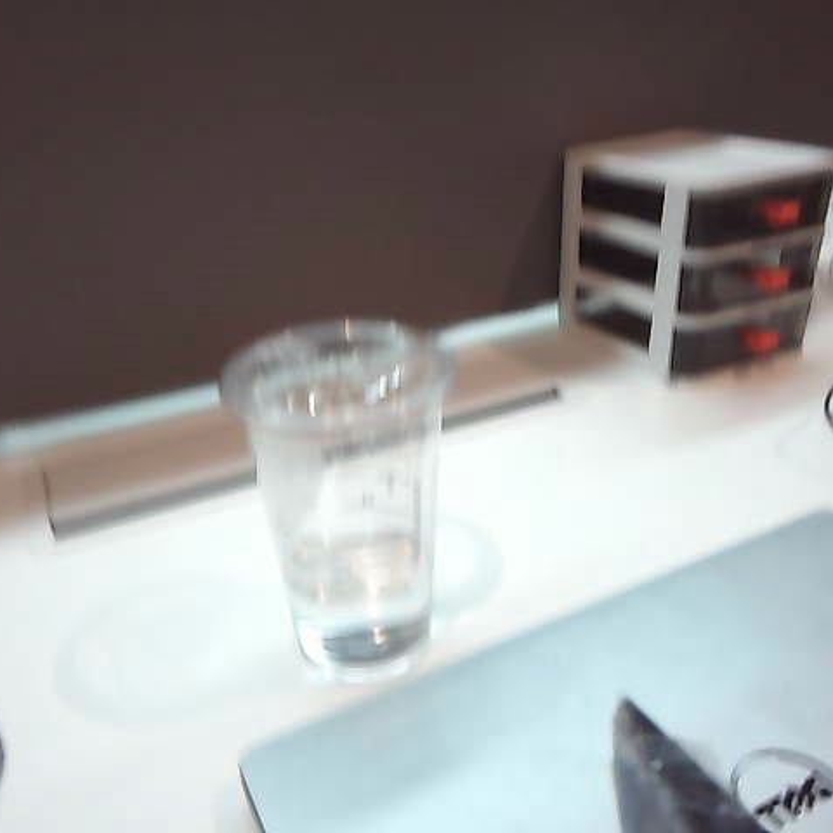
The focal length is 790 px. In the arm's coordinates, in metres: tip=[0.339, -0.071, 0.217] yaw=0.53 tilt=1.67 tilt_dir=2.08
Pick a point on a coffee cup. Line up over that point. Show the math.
Coffee cup: at (341, 495)
Spot straight below the gripper: below the image
Error right in the image ≈ -0.014 m
Error up in the image ≈ 0.194 m
Image right, in the arm's axes = (cos(yaw), sin(yaw)) = (cos(0.53), sin(0.53)) = (0.863, 0.506)
Image up, in the arm's axes = (-sin(yaw), cos(yaw)) = (-0.506, 0.863)
Move = error right × image right + error up × image up = -0.014 × (0.863, 0.506) + 0.194 × (-0.506, 0.863) = (-0.110, 0.160) m
New position = tip + move = (0.339, -0.071) + (-0.110, 0.160) = (0.229, 0.089) m
Length of the move = √((-0.110)² + 0.160²) = 0.194 m
Already lined up (within 0.02 m)? 0.194 ≥ 0.02, so no
